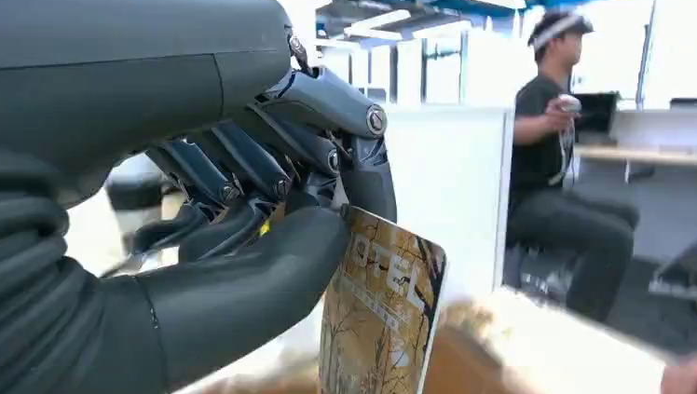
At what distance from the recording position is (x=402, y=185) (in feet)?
1.372

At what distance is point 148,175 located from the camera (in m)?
0.660

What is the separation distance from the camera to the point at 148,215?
2.235 feet

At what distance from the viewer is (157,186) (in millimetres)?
674
